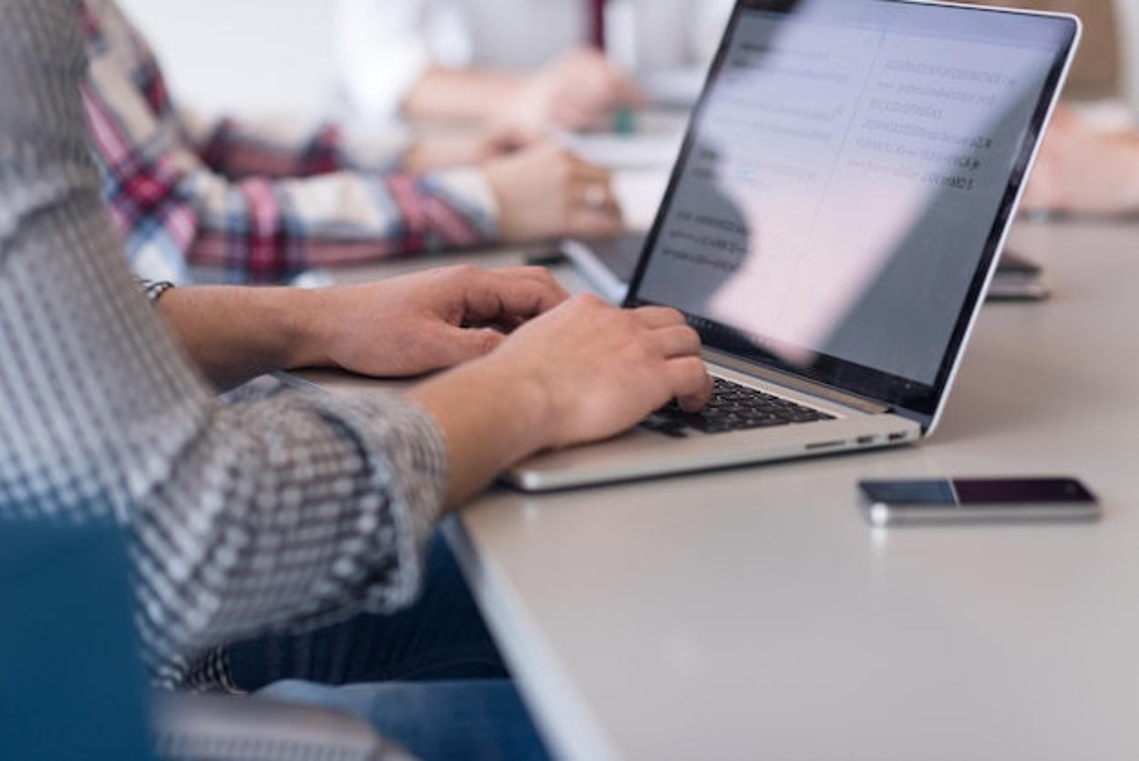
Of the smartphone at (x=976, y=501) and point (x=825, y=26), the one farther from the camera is point (x=825, y=26).
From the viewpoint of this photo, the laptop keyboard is 126 centimetres away.
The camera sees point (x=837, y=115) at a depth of 135 centimetres.
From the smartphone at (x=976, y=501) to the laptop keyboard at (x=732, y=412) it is 16 centimetres.
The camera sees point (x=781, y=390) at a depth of 131 centimetres.
